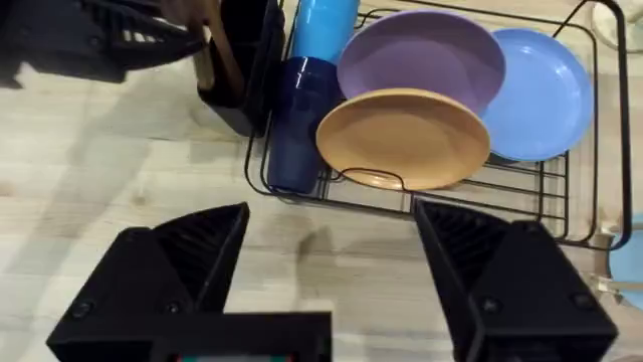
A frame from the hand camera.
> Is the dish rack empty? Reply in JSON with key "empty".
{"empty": false}
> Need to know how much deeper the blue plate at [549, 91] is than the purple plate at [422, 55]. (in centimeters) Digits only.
8.0
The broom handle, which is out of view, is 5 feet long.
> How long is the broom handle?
The broom handle is 5 feet long.
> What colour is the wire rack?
Black
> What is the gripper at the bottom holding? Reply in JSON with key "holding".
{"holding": null}
